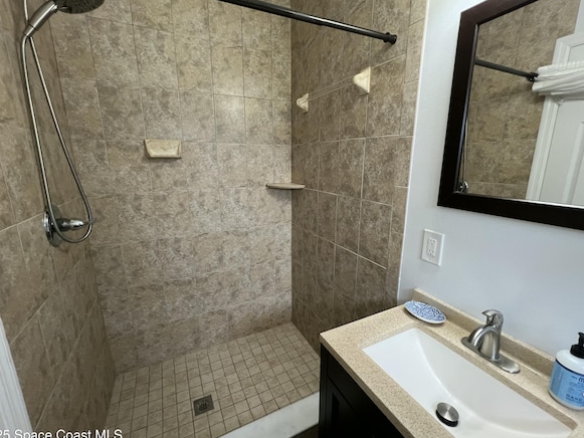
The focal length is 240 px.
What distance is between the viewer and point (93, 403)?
1.27 m

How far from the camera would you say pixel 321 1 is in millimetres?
1428

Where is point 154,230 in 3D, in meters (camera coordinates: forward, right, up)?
(1.64, -0.95, -0.08)

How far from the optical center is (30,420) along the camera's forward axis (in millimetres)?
741

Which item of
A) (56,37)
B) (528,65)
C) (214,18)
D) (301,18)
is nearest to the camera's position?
(528,65)

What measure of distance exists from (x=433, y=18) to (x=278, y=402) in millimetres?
2106

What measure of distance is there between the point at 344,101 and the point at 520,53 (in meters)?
0.75

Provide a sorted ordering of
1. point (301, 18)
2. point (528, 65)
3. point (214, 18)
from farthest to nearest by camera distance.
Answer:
1. point (214, 18)
2. point (301, 18)
3. point (528, 65)

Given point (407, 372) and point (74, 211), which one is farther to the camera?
point (74, 211)

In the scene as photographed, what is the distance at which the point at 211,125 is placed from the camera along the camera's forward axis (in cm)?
165

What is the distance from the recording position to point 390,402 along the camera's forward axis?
618 millimetres

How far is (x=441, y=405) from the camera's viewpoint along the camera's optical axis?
2.48 feet

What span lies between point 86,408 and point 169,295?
0.70 m

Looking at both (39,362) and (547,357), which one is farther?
(39,362)

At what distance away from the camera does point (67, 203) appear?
1.20 meters

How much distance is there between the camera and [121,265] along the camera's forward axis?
1.59m

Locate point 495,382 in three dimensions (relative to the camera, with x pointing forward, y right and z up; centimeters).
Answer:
(71, 59, -47)

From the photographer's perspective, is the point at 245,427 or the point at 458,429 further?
the point at 245,427

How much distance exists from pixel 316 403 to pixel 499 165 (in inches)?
61.8

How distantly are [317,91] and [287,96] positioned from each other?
1.39 feet

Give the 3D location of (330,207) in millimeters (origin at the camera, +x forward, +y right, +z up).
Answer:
(1531, 242, 75)

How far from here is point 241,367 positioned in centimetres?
182

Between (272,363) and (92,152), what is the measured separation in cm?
188
